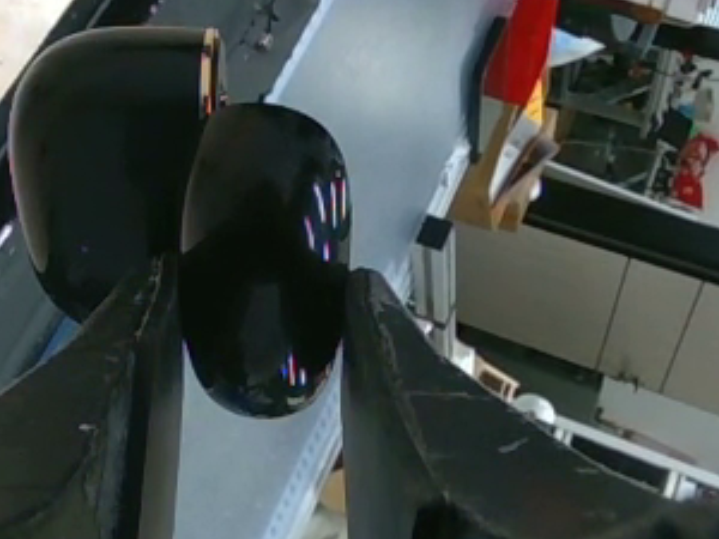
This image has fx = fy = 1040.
What depth would a depth sensor at the camera report for the spot at <37, 195> (centimeters)?
14.3
What is the distance between the camera and the spot at <576, 271> (centimeters)?
451.6
Find the real distance, not the image one, between the glossy black charging case at pixel <264, 231> and the spot at <446, 183>. Measure in centimeters.
83.3
distance the spot at <403, 489> and the spot at <576, 271>
Measure in centimeters.
452.4
